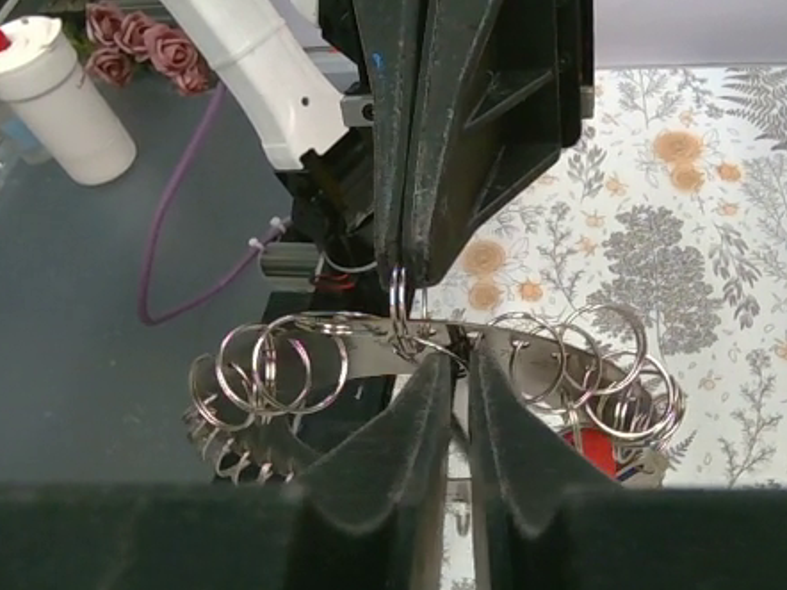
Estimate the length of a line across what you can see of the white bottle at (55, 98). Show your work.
Physical span: about 7.5 cm
Opposite edges: (27, 125), (83, 73)
Apparent span = sqrt((83 - 27)^2 + (125 - 73)^2) = 76 px
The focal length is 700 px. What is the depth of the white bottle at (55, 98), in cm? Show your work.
Depth = focal length * physical span / apparent span = 700 * 7.5 / 76 = 69.1 cm
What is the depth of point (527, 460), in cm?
8.7
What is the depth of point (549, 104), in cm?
19.9
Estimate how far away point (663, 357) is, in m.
0.542
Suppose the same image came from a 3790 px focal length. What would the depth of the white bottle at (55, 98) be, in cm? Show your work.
Depth = focal length * physical span / apparent span = 3790 * 7.5 / 76 = 374.0 cm
